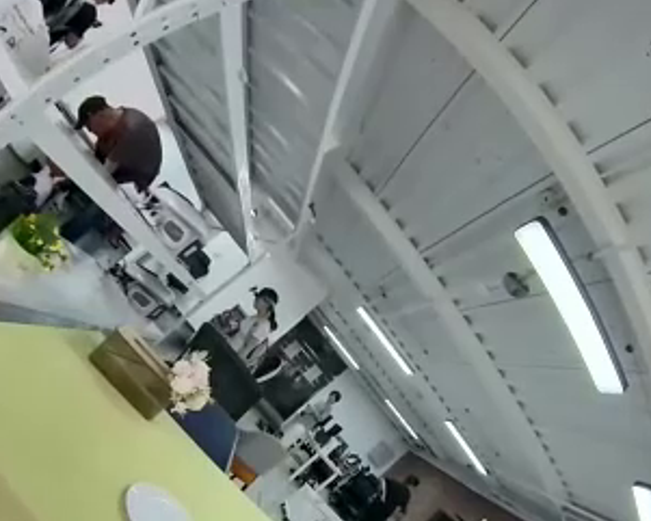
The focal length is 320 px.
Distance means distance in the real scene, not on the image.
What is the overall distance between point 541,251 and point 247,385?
1.71 metres

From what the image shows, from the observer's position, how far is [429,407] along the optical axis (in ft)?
13.98

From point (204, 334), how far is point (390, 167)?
225.3 cm

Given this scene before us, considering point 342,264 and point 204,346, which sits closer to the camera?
point 204,346

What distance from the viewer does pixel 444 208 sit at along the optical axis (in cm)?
274.7

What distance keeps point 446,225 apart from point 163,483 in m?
2.83

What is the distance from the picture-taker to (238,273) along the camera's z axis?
2451 mm

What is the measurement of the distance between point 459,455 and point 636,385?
3.15 m

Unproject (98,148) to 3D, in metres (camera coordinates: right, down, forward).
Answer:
(-1.494, -0.841, 2.036)

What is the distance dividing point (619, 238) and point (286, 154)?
6.118 feet

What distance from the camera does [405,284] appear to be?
13.017 ft

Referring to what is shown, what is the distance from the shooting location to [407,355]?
449.0 cm

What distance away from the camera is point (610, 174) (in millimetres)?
1450

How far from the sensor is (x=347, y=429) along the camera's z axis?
4.22m

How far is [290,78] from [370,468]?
466.7cm

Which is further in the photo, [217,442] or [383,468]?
[383,468]

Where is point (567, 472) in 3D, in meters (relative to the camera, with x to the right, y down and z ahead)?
(2.943, 2.295, 2.749)

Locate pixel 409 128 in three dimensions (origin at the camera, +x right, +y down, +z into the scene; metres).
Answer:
(0.635, -1.044, 2.574)

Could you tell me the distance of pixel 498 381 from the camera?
3.13 m

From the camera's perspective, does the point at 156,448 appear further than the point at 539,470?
No

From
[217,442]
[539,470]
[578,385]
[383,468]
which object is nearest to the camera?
[217,442]

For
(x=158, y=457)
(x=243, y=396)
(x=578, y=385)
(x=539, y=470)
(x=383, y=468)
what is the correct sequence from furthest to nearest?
(x=383, y=468) > (x=539, y=470) > (x=578, y=385) > (x=243, y=396) > (x=158, y=457)

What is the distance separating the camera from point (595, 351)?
1.56 meters
